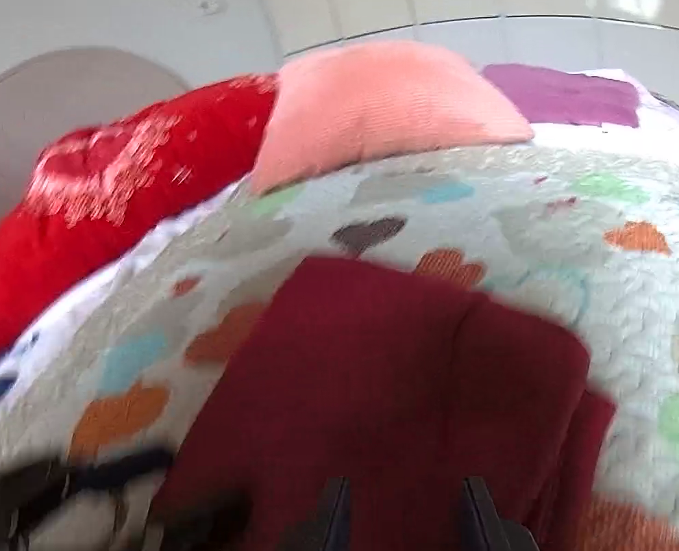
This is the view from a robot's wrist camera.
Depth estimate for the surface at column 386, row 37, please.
1999 millimetres
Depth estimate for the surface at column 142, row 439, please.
278 millimetres
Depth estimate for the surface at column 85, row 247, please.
609 millimetres
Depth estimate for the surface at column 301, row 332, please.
231 millimetres
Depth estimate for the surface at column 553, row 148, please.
535 millimetres
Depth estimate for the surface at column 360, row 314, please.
227 millimetres
